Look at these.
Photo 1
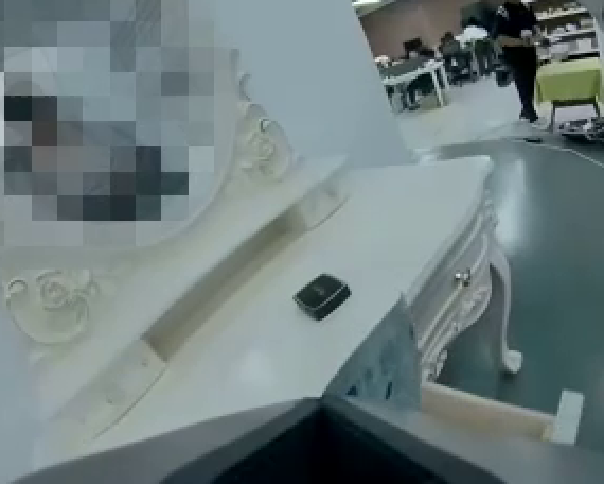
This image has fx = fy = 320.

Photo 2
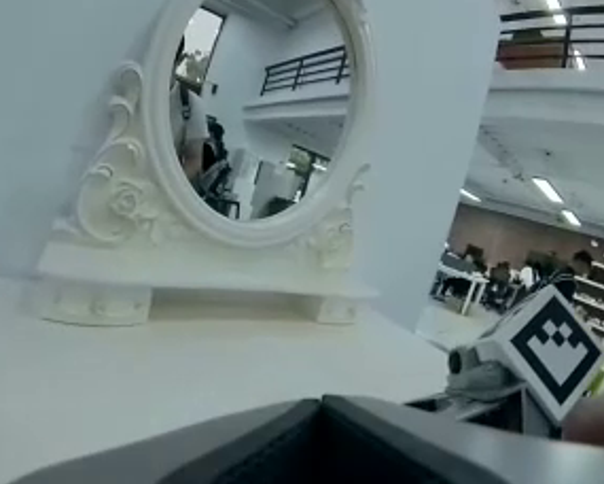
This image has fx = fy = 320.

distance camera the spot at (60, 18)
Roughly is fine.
Looks like 41 cm.
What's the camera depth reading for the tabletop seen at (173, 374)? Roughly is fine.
41 cm, roughly.
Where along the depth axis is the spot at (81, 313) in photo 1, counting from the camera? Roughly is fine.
It's roughly 47 cm from the lens.
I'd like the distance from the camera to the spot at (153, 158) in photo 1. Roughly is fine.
That's 56 cm.
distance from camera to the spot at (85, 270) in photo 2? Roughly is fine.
Its depth is about 44 cm.
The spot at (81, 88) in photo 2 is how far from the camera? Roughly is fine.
47 cm from the camera.
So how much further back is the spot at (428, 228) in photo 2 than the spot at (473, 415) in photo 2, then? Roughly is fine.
Around 95 cm deeper.
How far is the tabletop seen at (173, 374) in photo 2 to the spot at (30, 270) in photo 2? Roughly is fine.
My estimate is 35 cm.
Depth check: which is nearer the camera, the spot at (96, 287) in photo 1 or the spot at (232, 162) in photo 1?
The spot at (96, 287) in photo 1.
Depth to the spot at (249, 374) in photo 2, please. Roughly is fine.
47 cm.
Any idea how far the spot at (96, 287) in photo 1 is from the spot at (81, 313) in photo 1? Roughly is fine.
approx 5 cm
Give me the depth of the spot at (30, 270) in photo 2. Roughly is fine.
Around 49 cm.
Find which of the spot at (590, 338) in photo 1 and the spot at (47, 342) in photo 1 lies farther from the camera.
I'd go with the spot at (590, 338) in photo 1.
